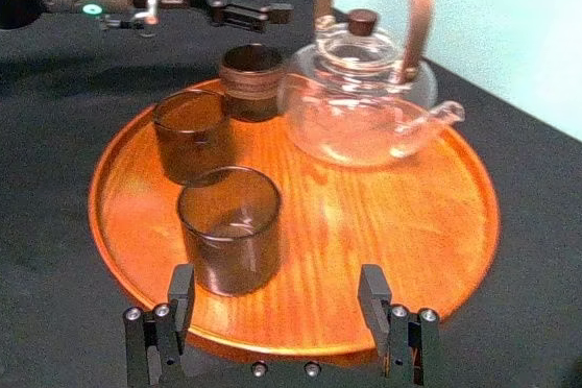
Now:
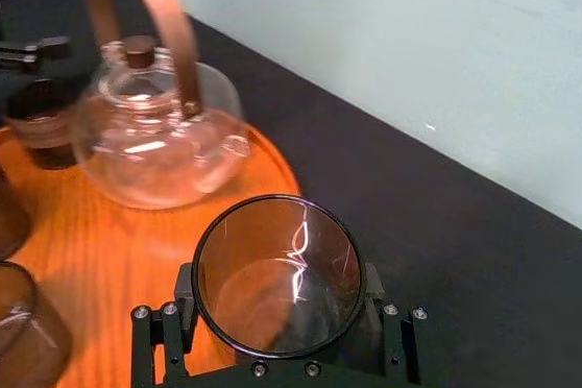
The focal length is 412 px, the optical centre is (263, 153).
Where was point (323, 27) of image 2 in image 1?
[509, 33]
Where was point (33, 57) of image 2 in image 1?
[265, 17]
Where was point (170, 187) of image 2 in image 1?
[367, 145]
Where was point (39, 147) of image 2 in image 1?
[243, 98]
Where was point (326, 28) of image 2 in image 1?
[512, 34]
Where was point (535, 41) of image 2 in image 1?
out of view
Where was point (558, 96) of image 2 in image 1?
out of view
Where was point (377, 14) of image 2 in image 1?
[581, 21]
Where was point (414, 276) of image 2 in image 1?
out of view
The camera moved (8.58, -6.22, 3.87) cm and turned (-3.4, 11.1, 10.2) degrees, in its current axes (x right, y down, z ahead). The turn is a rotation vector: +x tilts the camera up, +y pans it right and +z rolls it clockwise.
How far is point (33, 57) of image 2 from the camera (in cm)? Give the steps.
Same point in image 1: (265, 17)
Lens distortion: small
Without the rotation = (265, 17) rotated by (3.4, -11.1, -10.2) degrees = (156, -5)
Shift in x = 156 - 33 = 123 px
Pixels from centre = 156 - 263 = -107 px
Depth = (focal length * move right - pixels from centre * move ahead) / shift = (412 * 8.58 - (-107) * 3.87) / 123 = (3534.96 - (-414.09)) / 123 = 3949.05 / 123 = 32.1 cm
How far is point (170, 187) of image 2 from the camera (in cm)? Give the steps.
Same point in image 1: (367, 145)
Lens distortion: small
Without the rotation = (367, 145) rotated by (3.4, -11.1, -10.2) degrees = (281, 110)
Shift in x = 281 - 170 = 111 px
Pixels from centre = 281 - 263 = 18 px
Depth = (focal length * move right - pixels from centre * move ahead) / shift = (412 * 8.58 - 18 * 3.87) / 111 = (3534.96 - 69.66) / 111 = 3465.3 / 111 = 31.2 cm
